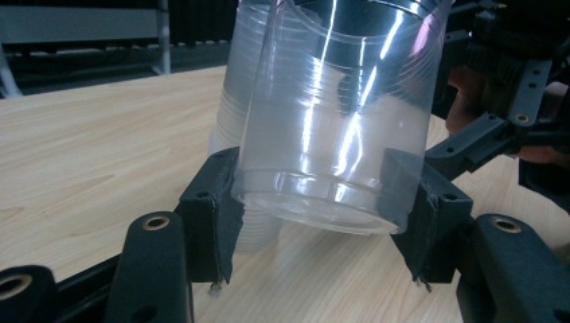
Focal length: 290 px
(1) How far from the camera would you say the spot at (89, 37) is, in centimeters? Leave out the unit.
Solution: 141.0
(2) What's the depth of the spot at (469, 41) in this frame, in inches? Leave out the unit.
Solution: 6.9
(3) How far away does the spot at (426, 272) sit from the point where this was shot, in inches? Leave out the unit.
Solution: 3.2
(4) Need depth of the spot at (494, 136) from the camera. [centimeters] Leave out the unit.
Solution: 13.1
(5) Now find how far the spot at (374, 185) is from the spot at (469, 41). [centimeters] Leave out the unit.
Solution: 15.6
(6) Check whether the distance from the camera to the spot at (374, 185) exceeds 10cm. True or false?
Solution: False
